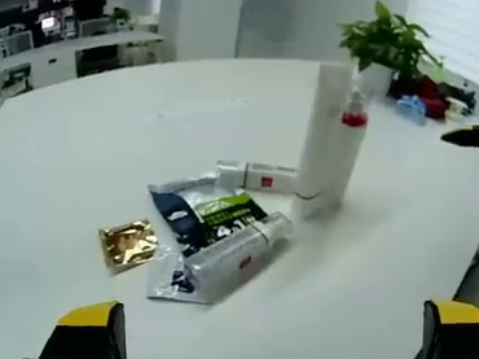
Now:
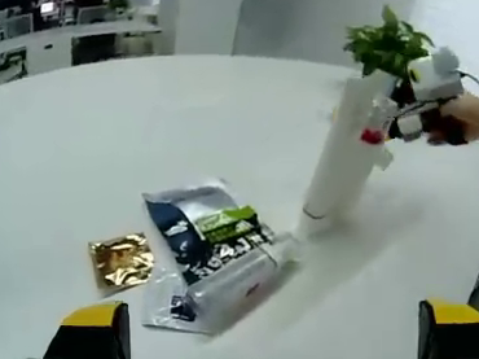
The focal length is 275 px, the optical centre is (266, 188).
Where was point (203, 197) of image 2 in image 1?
[203, 187]
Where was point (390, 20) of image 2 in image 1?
[382, 13]
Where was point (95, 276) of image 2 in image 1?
[104, 257]
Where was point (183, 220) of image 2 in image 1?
[184, 207]
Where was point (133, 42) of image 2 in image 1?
[137, 52]
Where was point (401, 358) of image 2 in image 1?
[394, 329]
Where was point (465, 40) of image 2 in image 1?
[460, 29]
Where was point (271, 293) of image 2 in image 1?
[265, 266]
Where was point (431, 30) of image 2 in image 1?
[425, 21]
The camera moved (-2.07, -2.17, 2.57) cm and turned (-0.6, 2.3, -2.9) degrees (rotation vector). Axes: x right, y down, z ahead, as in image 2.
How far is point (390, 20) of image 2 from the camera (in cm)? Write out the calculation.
Match in image 1: (382, 13)
Lens distortion: too large to triangulate
Depth ≈ 85.1 cm
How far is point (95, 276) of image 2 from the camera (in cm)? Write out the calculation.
Match in image 1: (104, 257)
Lens distortion: too large to triangulate
Depth ≈ 21.4 cm
